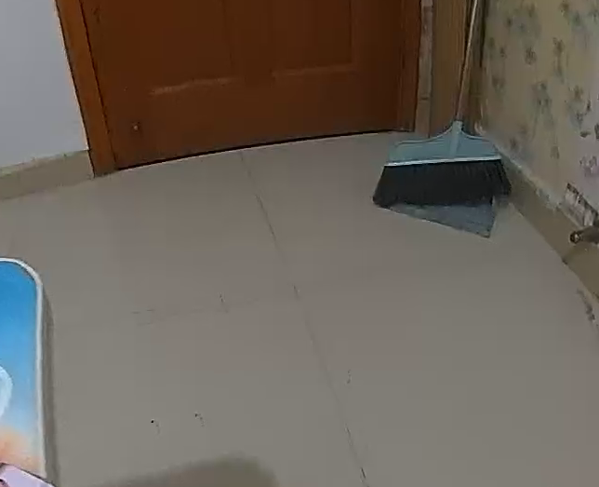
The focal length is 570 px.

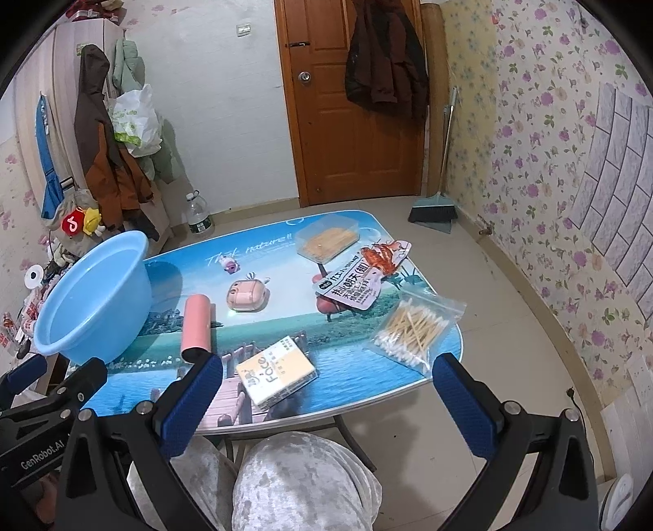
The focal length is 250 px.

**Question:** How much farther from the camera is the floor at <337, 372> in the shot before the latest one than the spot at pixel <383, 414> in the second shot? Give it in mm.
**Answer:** 214mm

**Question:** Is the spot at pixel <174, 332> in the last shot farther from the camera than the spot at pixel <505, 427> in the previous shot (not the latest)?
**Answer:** no

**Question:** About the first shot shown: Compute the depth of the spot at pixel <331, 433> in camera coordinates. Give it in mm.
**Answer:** 810mm

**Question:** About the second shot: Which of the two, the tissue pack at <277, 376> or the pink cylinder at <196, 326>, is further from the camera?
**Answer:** the pink cylinder

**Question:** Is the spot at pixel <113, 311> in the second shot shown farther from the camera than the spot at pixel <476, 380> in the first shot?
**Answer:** no

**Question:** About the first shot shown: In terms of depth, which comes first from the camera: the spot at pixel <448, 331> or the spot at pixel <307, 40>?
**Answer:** the spot at pixel <448, 331>

